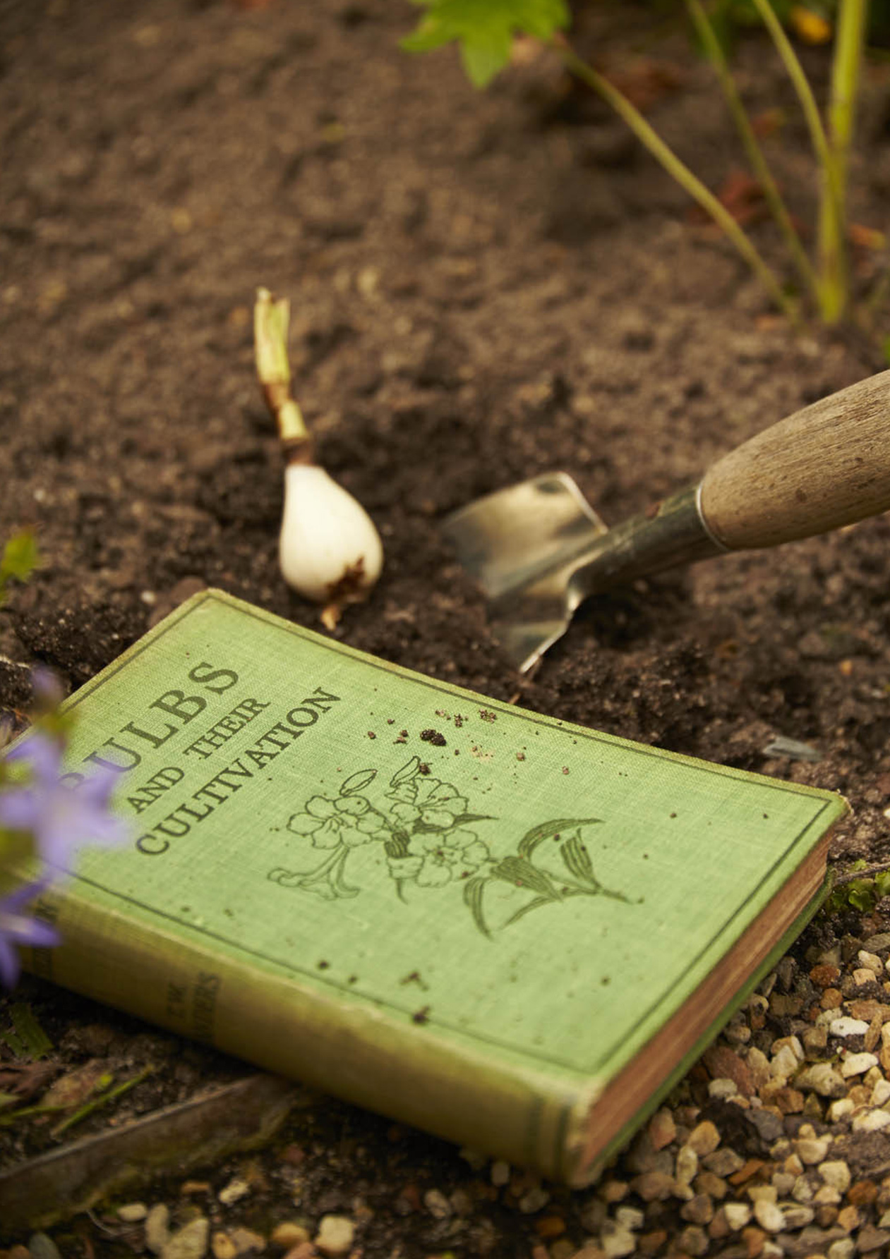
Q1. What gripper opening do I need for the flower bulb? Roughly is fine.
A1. 0.03 metres

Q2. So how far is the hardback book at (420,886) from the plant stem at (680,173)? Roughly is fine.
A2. 0.33 metres

